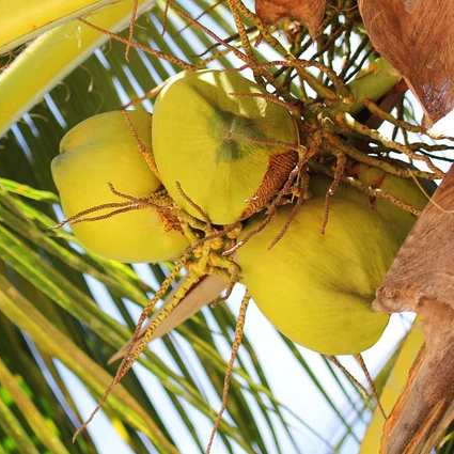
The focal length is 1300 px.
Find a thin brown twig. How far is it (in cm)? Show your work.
Location: (134, 341)
Opposite edges: (74, 441), (183, 255)
Apparent size = sqrt((183 - 74)^2 + (441 - 255)^2) = 216 px
Actual size ≈ 27.2 cm
Distance from the camera = focal length * actual size / apparent size = 1300 * 27.2 / 216 = 163.7 cm
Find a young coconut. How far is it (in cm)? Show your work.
Location: (321, 274)
Opposite edges: (291, 207), (353, 353)
Apparent size = sqrt((353 - 291)^2 + (353 - 207)^2) = 159 px
Actual size ≈ 18.7 cm
Distance from the camera = focal length * actual size / apparent size = 1300 * 18.7 / 159 = 152.9 cm
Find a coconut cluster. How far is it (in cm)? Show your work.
Location: (228, 189)
Opposite edges: (77, 125), (381, 276)
Apparent size = sqrt((381 - 77)^2 + (276 - 125)^2) = 339 px
Actual size ≈ 40.5 cm
Distance from the camera = focal length * actual size / apparent size = 1300 * 40.5 / 339 = 155.3 cm
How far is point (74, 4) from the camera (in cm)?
152.8
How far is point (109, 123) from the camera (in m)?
1.673
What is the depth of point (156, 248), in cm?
166.3
